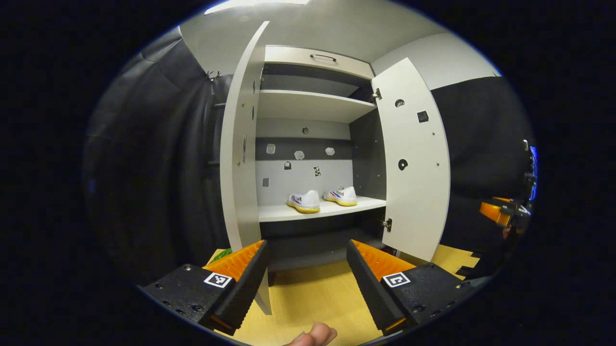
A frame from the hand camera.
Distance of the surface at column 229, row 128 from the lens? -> 0.160 m
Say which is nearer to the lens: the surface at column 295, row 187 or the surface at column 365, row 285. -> The surface at column 365, row 285
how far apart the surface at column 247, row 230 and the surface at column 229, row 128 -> 0.164 m
